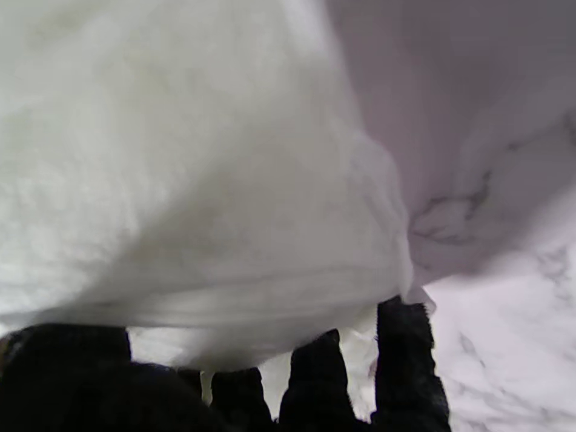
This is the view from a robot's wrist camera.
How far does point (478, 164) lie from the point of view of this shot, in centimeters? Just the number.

11.6

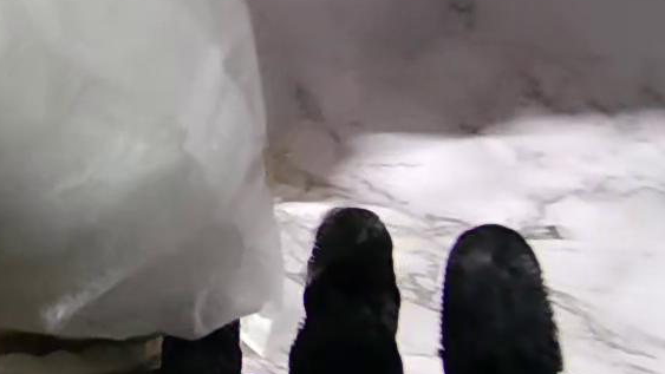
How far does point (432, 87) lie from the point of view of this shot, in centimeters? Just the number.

15.7

